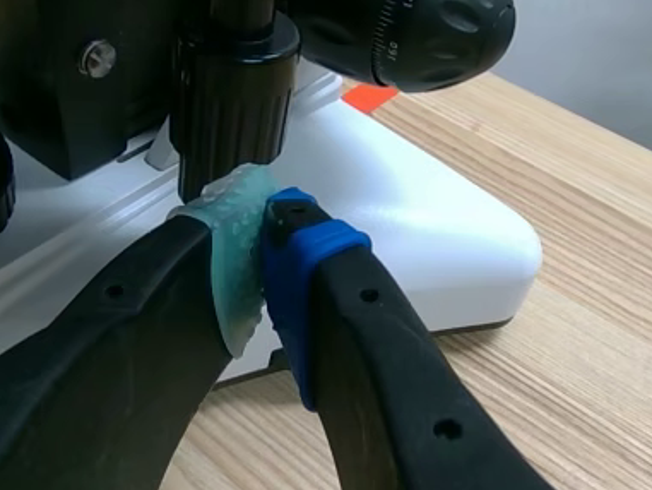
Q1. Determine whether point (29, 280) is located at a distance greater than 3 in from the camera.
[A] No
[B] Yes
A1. B

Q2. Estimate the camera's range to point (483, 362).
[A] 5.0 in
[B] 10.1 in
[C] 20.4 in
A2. B

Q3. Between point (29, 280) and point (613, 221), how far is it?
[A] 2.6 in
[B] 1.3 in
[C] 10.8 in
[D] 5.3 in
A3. C

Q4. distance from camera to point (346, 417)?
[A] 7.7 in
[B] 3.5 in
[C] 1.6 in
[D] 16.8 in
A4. B

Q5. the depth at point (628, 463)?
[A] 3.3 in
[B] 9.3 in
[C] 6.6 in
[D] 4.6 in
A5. B

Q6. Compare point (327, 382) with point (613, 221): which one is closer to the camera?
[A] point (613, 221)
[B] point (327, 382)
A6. B

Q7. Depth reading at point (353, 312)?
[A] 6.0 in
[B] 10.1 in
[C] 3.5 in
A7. C

